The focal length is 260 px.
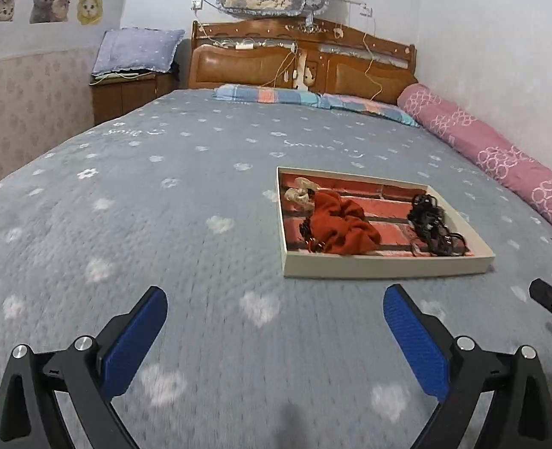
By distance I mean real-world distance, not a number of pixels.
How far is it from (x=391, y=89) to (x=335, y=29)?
2.093 feet

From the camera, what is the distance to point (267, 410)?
0.16m

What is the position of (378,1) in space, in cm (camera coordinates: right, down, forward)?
(83.5, -178.5, 143.3)

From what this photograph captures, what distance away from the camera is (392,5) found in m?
1.44

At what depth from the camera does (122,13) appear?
143.0 centimetres

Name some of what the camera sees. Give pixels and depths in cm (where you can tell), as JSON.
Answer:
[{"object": "orange scrunchie", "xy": [342, 227], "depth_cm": 28.3}, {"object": "cream hair tie", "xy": [299, 195]}, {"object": "long pink bolster", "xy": [530, 190]}, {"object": "purple cushion", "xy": [133, 58], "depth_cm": 138.6}, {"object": "shallow cream tray", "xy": [385, 270], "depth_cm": 29.1}]

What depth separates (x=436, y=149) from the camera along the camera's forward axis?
987 millimetres

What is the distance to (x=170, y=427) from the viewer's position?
0.14m

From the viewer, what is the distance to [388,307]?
112 millimetres

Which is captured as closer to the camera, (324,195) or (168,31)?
(324,195)

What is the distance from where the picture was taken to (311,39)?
1637mm

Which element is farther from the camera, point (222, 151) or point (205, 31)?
point (205, 31)

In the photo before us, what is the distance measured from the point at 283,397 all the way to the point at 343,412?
0.05 m

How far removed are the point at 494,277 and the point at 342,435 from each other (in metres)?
0.34

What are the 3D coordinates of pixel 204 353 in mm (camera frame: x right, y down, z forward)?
(-61, 111, 201)

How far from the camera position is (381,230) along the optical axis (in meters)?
0.39

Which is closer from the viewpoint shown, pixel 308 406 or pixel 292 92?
pixel 308 406

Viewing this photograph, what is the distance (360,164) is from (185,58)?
179.4cm
